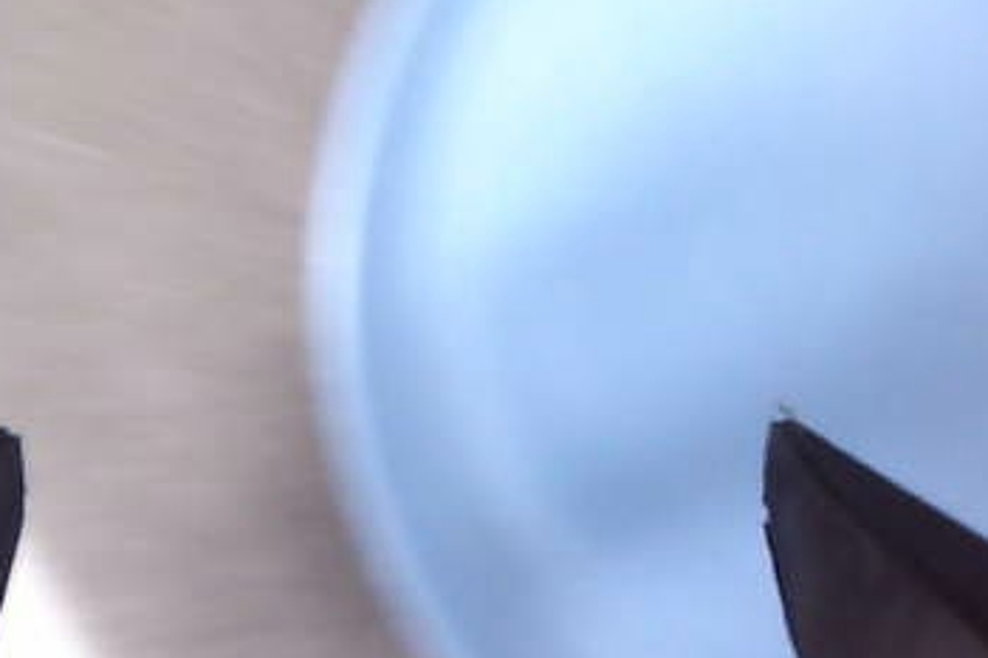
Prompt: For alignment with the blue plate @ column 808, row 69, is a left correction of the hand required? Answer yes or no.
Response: No

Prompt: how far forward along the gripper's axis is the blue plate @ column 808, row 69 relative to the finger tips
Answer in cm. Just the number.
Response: 9.9

